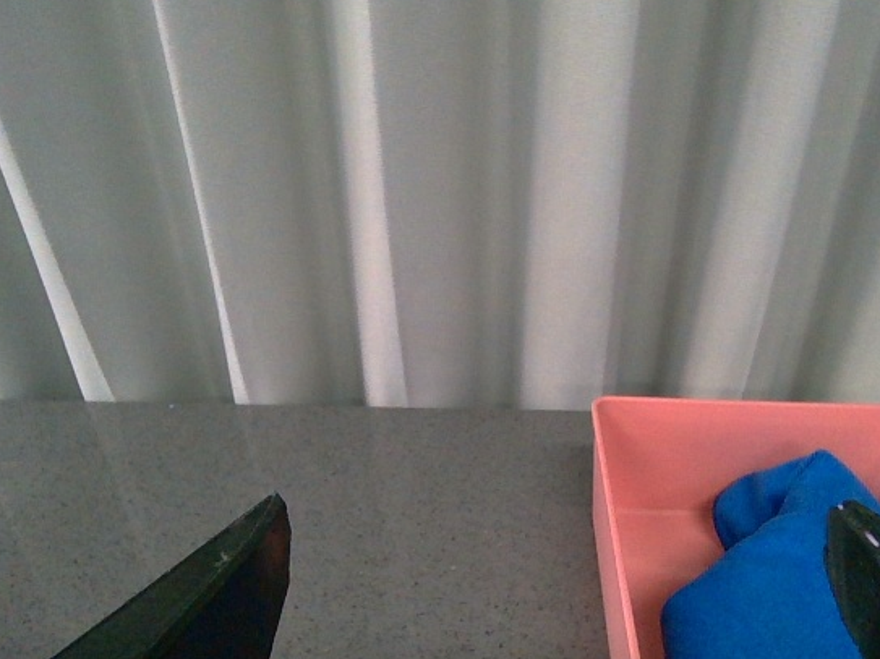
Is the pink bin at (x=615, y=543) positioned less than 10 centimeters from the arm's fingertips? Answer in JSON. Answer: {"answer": false}
